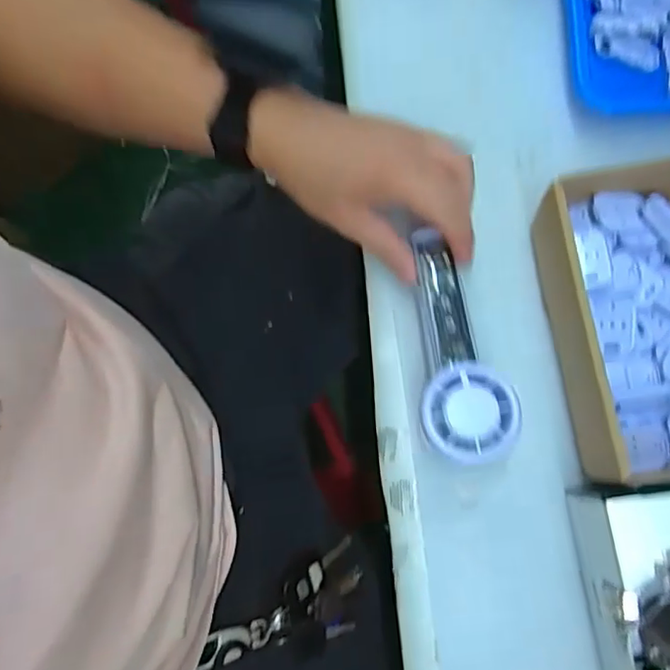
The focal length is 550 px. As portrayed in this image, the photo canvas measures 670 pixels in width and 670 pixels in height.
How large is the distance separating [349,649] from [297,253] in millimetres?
338

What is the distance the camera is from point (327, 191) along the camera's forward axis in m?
0.351

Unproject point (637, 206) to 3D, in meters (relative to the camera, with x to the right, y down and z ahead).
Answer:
(0.207, -0.088, 0.352)

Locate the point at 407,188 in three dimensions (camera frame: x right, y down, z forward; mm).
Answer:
(46, -88, 323)

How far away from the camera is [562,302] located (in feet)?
1.168

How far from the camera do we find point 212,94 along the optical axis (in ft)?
1.114

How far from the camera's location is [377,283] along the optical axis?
0.372m

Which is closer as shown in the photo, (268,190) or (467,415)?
(467,415)

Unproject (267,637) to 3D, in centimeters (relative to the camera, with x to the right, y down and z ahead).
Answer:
(-4.7, 22.9, 43.7)

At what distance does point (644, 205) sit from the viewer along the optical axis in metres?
0.349

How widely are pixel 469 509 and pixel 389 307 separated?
14.4 cm

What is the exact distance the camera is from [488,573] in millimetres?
351

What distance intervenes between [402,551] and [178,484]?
0.486 feet

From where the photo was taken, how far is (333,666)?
46.3cm

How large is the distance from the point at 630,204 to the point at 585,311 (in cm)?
8.5

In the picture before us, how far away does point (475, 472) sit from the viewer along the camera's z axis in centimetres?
36.4

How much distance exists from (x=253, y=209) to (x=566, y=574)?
37.4 cm

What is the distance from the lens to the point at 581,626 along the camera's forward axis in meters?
0.333

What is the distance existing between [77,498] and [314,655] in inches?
10.77

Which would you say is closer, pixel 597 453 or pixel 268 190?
pixel 597 453
